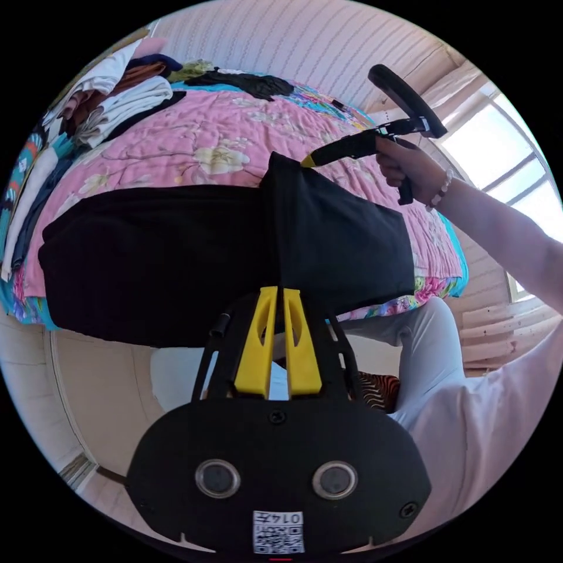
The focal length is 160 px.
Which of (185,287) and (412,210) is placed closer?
(185,287)

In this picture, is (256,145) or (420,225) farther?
(420,225)

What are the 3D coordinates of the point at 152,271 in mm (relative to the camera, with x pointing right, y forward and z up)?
(-171, 173, 21)

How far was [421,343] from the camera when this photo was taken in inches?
14.53

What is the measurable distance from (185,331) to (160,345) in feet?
0.144

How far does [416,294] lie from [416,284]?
0.058m

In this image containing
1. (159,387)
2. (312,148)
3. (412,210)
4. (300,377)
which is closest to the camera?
(300,377)

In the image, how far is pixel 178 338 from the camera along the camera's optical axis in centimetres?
18.2

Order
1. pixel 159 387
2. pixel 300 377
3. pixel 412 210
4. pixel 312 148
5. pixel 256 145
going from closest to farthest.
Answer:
pixel 300 377 < pixel 159 387 < pixel 256 145 < pixel 312 148 < pixel 412 210

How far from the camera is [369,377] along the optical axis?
1.264ft

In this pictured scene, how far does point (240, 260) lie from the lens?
0.718 feet

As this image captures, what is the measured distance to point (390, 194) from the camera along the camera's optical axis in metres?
0.434

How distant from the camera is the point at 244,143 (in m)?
0.280

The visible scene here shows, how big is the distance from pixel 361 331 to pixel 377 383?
0.371 m

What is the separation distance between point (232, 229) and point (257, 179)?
0.409ft

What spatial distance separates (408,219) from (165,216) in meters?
0.654

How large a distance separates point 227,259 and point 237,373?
0.175 metres

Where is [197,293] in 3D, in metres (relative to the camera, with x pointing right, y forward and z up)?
(-0.111, 0.194, -0.007)

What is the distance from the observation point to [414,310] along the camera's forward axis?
47.6 centimetres

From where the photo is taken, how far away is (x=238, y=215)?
22.5 centimetres

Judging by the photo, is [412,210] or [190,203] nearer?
[190,203]

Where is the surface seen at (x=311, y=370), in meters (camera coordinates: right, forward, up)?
(0.012, 0.067, -0.037)

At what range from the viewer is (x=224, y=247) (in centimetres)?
21.2
